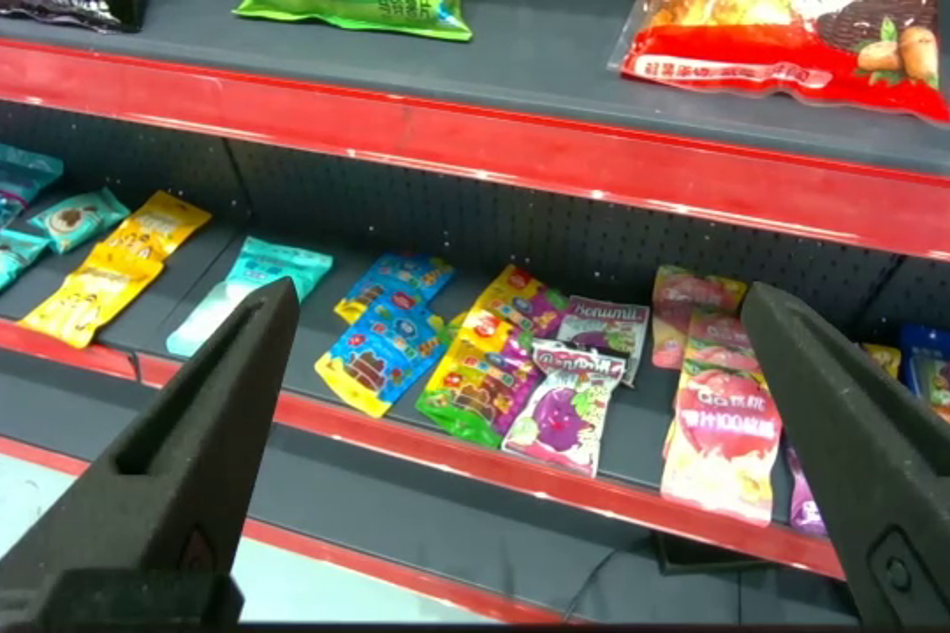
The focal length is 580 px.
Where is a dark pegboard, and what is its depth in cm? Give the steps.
Pixel: (593, 245)
Endpoints: (246, 186), (870, 297)
Apparent size = √((870 − 246)² + (297 − 186)²) = 634 px
True size ≈ 85.9 cm
Depth = focal length × true size ÷ apparent size = 580 × 85.9 ÷ 634 = 78.6 cm
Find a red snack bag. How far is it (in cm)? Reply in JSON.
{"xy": [836, 51], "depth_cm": 31.6}
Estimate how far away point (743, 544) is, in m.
0.616
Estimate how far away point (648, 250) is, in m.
0.752
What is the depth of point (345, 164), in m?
0.777
